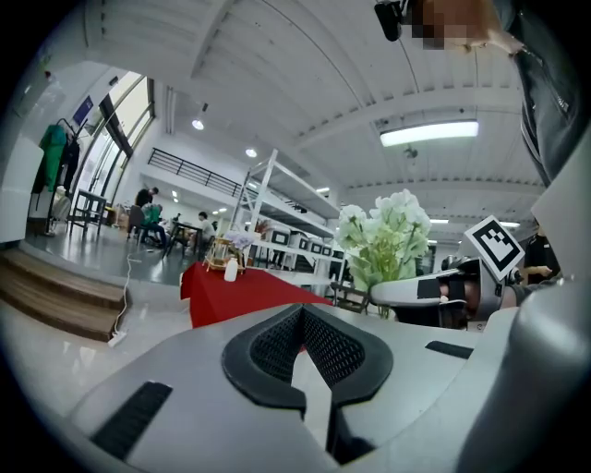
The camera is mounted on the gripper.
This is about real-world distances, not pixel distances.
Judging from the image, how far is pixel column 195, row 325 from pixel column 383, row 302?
854 millimetres

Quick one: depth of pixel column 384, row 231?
159 millimetres

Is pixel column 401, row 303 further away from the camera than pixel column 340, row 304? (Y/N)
N

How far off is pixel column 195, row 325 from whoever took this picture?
553 millimetres

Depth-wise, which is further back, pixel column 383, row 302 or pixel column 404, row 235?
pixel column 404, row 235

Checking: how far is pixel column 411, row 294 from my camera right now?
101 millimetres

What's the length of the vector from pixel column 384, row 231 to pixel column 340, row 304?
2412 millimetres

